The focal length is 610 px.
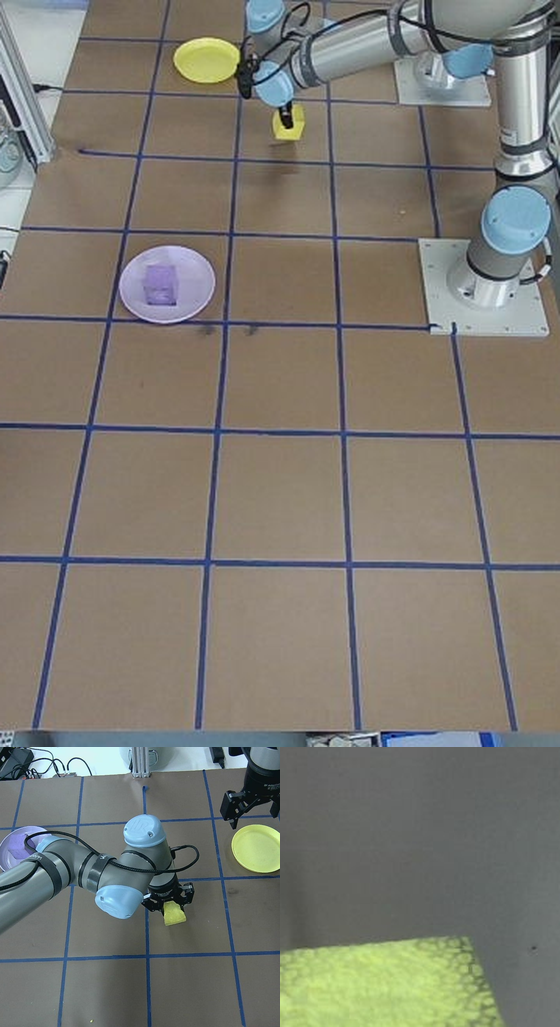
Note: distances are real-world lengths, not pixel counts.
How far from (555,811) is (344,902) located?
79 mm

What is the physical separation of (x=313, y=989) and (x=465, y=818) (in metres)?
0.086

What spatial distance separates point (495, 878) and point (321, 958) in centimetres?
8.1

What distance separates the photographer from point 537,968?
0.237m

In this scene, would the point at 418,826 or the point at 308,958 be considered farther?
the point at 418,826

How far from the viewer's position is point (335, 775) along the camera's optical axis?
0.616 feet

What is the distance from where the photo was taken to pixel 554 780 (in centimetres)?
21.3

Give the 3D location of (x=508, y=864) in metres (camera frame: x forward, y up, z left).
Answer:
(0.218, 0.008, -0.030)

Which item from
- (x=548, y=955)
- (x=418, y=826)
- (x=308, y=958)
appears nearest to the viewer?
(x=308, y=958)

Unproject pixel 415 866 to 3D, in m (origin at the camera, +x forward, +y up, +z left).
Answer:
(0.207, 0.007, 0.002)

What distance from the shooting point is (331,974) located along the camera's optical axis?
15.5 cm

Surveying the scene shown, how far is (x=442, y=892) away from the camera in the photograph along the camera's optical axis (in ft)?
0.700

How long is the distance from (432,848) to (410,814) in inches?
0.57

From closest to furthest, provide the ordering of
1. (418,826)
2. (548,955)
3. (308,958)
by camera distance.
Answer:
1. (308,958)
2. (418,826)
3. (548,955)

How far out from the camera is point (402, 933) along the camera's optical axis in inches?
8.39

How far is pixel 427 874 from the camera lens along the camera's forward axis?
20.9cm

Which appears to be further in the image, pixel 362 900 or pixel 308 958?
pixel 362 900

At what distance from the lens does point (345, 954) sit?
162 mm

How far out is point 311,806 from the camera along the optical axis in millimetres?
188

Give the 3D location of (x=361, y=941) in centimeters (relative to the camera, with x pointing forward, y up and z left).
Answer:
(20.9, -1.9, 2.0)

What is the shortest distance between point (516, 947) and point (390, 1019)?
0.097m
